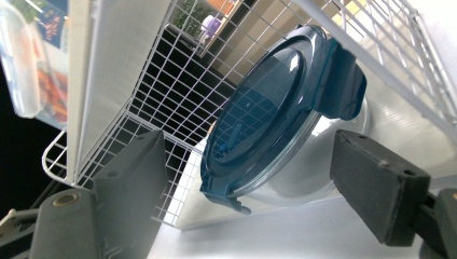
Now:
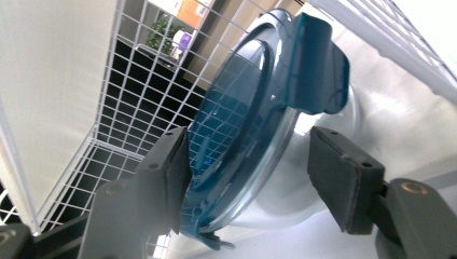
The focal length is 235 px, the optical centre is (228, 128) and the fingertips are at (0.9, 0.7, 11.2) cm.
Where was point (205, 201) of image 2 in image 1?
[233, 174]
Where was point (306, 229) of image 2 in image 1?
[307, 211]
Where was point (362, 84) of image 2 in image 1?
[377, 98]
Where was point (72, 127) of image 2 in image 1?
[112, 98]
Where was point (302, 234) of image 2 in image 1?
[303, 215]
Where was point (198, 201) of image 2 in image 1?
[227, 173]
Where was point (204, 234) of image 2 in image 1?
[228, 198]
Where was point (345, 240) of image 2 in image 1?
[343, 221]
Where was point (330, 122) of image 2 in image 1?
[344, 126]
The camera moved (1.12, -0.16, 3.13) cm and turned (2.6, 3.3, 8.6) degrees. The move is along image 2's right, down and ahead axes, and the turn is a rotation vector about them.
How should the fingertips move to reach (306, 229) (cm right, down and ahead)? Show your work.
Match in image 1: (307, 211)
Lens distortion: small
With the camera's turn undone = (307, 211) rotated by (-2.6, -3.3, -8.6) degrees = (306, 210)
Disparity in y = 210 - 229 = -19 px
Pixels from centre = 210 - 128 = 82 px
Depth = (focal length * move down - pixels from centre * move ahead) / disparity = (235 * (-0.16) - 82 * 3.13) / (-19) = (-37.6 - 256.66) / (-19) = -294.26 / (-19) = 15.5 cm
Right of the camera = (x - centre x) * depth / focal length = (306 - 228) * 15.5 / 235 = 5.1 cm
Down from the camera = (y - centre y) * depth / focal length = (229 - 128) * 15.5 / 235 = 6.7 cm
From the fingertips = (right, down, depth) - fingertips = (5.1, 6.7, 15.5) - (0.9, 0.7, 11.2) = (4.2, 6.0, 4.3) cm
Would the fingertips close on that exact spot? no
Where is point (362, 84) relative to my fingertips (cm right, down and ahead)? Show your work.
Match in image 1: (377, 98)
Lens distortion: small
With the camera's turn undone = (377, 98) rotated by (-2.6, -3.3, -8.6) degrees = (353, 90)
Disparity in x = 353 - 362 = -9 px, too small to triangulate
Depth ~ 14.5 cm
Right of the camera ~ 8.4 cm
Down from the camera ~ -2.8 cm
From the fingertips = (right, down, depth) - fingertips = (8.4, -2.8, 14.5) - (0.9, 0.7, 11.2) = (7.5, -3.5, 3.3) cm
Would the fingertips close on that exact spot? no
